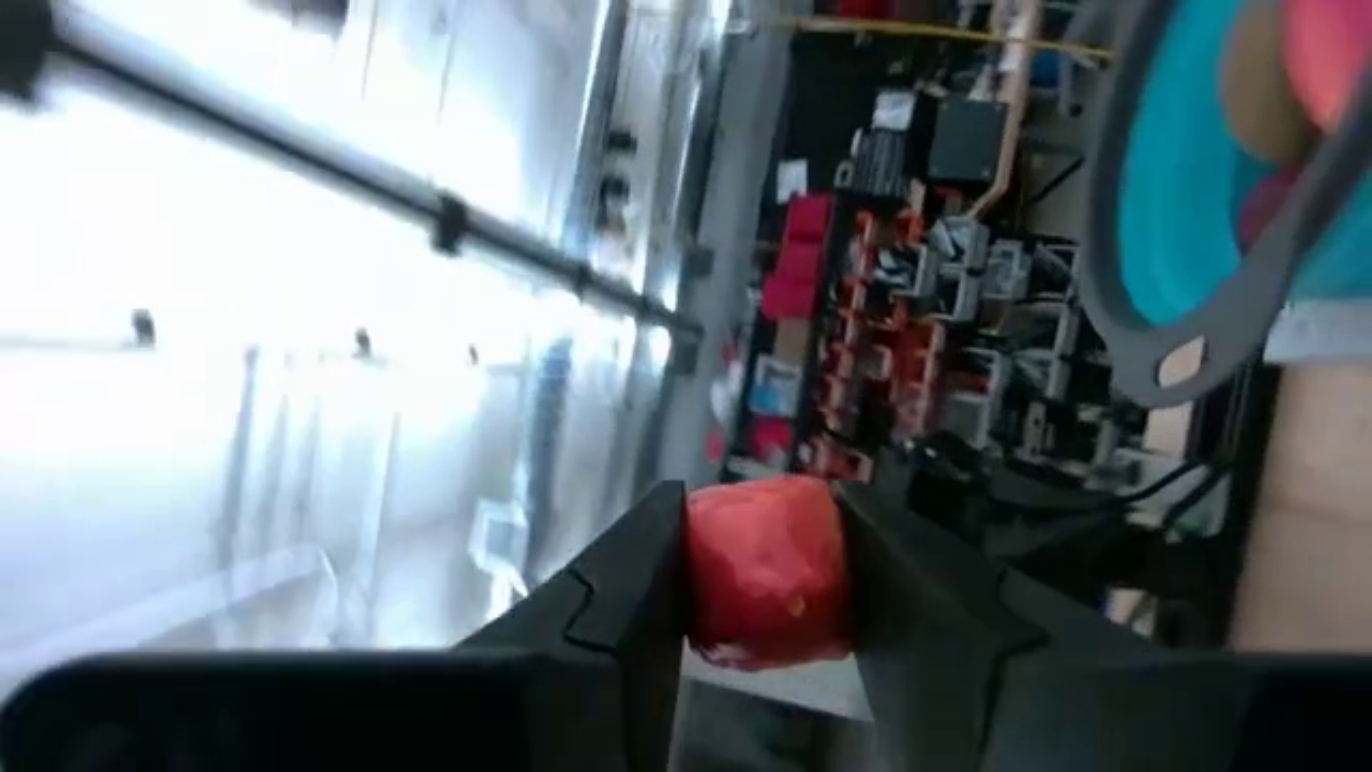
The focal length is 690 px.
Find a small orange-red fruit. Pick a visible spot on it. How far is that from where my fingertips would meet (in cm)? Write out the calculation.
Where the fingertips would meet: pixel (756, 507), depth ~ 10.9 cm
Small orange-red fruit: pixel (766, 573), depth ~ 8.6 cm
Ahead = object depth - fingertip depth = 8.6 - 10.9 = -2.3 cm
Right of the fingertips ~ -0.1 cm
Down from the fingertips ~ 0.4 cm
Straight-line distance = sqrt(ahead**2 + right**2 + down**2) = sqrt((-2.3)**2 + (-0.1)**2 + 0.4**2) = 2.3 cm
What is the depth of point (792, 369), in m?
2.300
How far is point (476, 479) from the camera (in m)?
3.611
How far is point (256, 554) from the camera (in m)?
2.608
